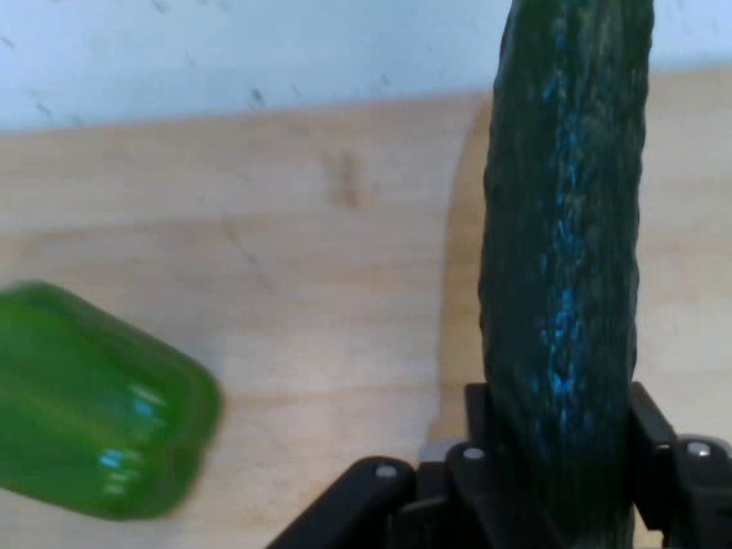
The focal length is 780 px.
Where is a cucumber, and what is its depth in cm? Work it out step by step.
Pixel: (558, 265)
Endpoints: (481, 261), (636, 268)
Size in pixels = √((636 − 481)² + (268 − 261)²) = 155 px
Actual size ≈ 3.2 cm
Depth = focal length × actual size / size in pixels = 780 × 3.2 / 155 = 16.1 cm
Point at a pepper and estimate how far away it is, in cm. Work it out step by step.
Pixel: (109, 413)
Endpoints: (62, 505), (120, 320)
Size in pixels = √((120 − 62)² + (505 − 320)²) = 194 px
Actual size ≈ 6.4 cm
Depth = focal length × actual size / size in pixels = 780 × 6.4 / 194 = 25.7 cm
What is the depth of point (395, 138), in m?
0.320
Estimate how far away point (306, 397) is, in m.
0.302
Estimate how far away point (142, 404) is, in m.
0.248
